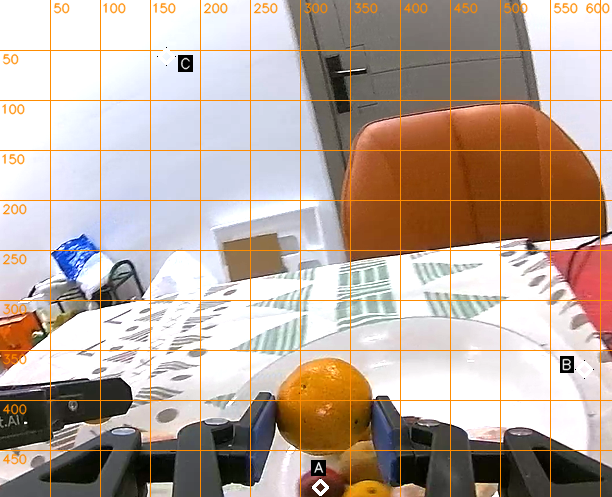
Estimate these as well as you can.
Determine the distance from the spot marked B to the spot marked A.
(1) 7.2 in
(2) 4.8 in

(1)

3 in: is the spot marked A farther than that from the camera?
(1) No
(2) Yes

(2)

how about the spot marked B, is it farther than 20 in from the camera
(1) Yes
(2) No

(2)

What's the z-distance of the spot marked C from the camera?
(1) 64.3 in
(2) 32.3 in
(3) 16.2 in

(1)

